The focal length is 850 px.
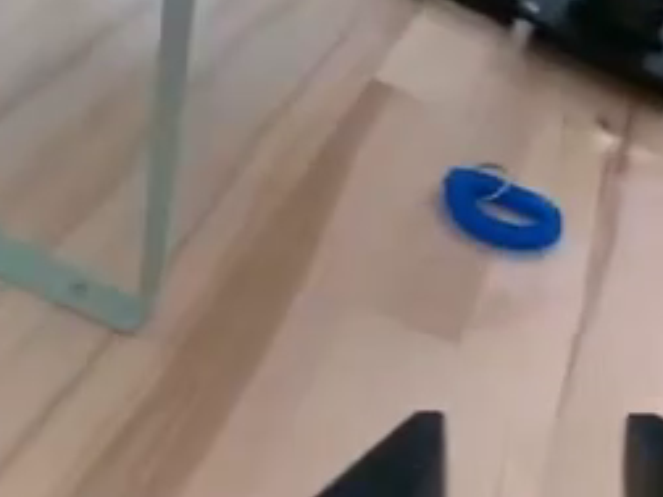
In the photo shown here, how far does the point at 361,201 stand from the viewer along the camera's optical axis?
38.8cm

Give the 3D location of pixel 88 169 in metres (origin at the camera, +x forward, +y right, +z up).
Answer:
(0.365, -0.096, 0.031)

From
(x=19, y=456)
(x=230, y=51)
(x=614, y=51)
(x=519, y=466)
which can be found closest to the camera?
(x=19, y=456)

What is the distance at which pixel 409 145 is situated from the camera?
0.424 m

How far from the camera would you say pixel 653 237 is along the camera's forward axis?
0.418 meters

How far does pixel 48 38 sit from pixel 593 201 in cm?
27.0

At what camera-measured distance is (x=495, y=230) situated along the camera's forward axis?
38.4cm

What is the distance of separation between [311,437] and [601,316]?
5.94 inches

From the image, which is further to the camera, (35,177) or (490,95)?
(490,95)

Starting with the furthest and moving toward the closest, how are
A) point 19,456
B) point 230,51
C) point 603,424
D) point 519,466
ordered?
1. point 230,51
2. point 603,424
3. point 519,466
4. point 19,456

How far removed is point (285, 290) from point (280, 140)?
9.2 centimetres

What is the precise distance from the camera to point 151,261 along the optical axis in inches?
11.53

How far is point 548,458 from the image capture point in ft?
1.015

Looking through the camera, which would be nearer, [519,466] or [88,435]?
[88,435]

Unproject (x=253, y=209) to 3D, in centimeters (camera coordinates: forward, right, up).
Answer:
(37.0, -3.1, 1.6)

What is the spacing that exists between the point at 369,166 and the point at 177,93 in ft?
0.555

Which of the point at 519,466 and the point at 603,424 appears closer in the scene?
the point at 519,466

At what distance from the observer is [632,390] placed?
13.46 inches

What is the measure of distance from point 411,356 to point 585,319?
0.089 metres

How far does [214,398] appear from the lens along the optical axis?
0.300 meters

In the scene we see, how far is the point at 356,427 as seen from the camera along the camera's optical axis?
302 mm

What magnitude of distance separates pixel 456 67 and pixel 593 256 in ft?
0.484

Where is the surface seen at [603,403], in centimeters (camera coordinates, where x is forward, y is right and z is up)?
(33.4, 11.1, -6.3)
